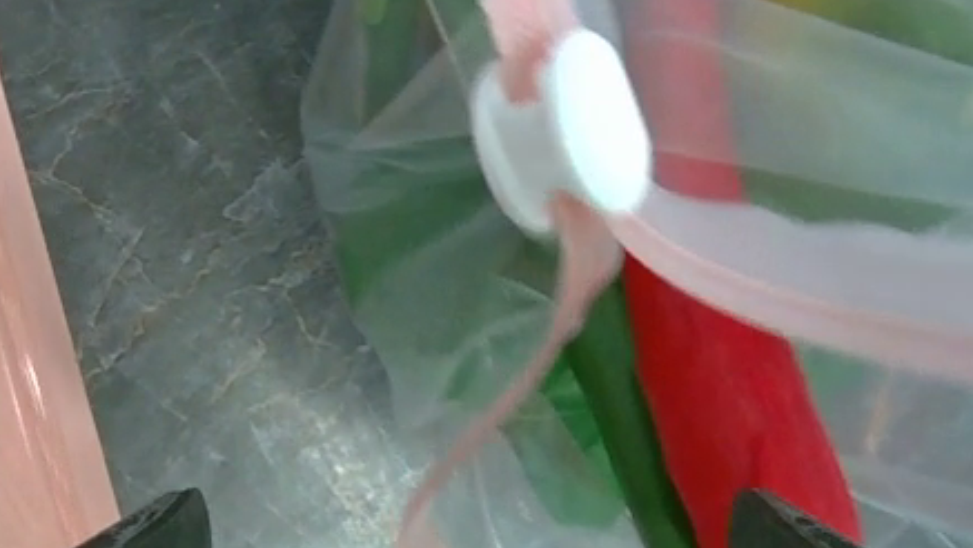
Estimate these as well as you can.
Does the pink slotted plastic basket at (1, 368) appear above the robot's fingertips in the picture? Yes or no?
Yes.
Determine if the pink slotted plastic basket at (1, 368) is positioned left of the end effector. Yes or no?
Yes.
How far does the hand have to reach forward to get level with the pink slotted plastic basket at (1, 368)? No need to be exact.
Approximately 7 cm.
